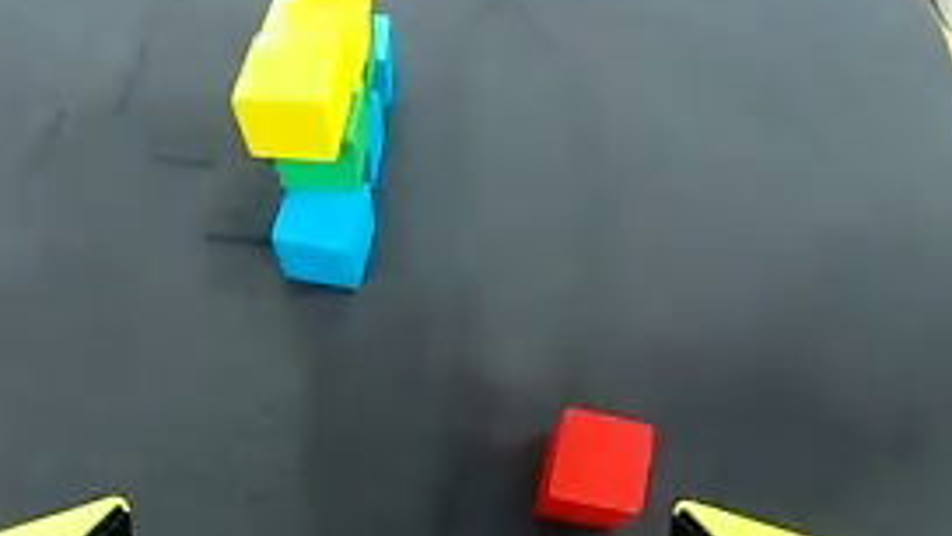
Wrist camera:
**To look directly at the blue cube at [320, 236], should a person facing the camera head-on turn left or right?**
right

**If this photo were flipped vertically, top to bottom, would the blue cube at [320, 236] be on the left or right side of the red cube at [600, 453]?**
left

